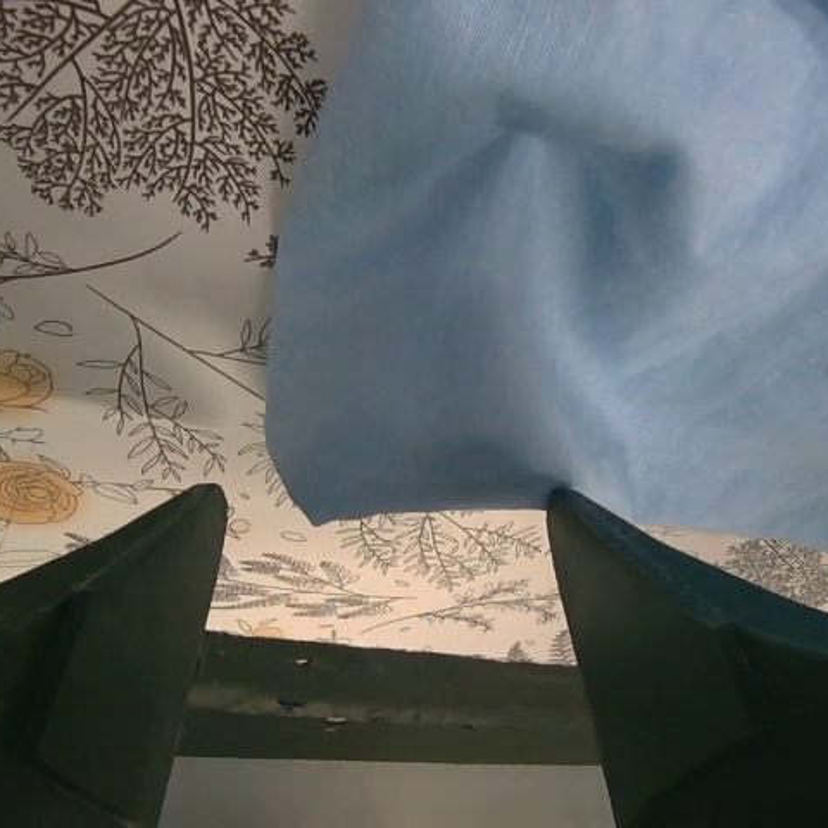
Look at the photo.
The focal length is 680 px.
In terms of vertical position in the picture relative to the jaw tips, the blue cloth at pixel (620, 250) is further up.
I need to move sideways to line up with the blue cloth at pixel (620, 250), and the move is 0.05 m right.
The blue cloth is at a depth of 0.14 m.
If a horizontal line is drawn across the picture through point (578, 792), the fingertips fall above it.
